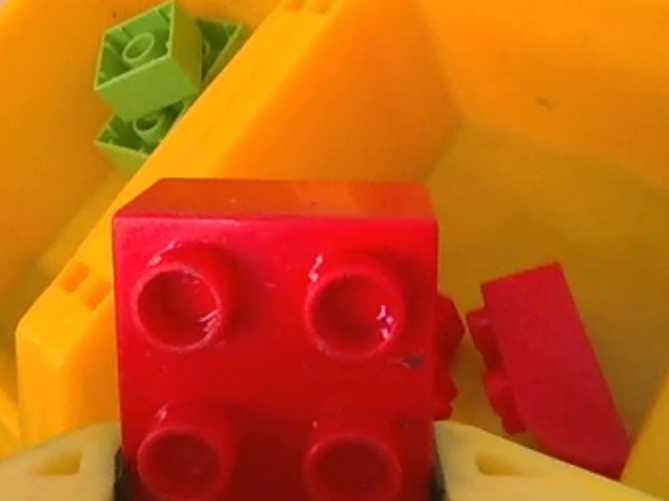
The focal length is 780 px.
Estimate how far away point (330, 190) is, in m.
0.08
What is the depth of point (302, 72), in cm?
18.8
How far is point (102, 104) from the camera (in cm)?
29.4
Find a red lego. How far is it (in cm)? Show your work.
Location: (278, 358)
Endpoints: (120, 418), (438, 418)
Apparent size = 438 - 120 = 318 px
True size ≈ 3.1 cm
Distance from the camera = focal length * true size / apparent size = 780 * 3.1 / 318 = 7.6 cm
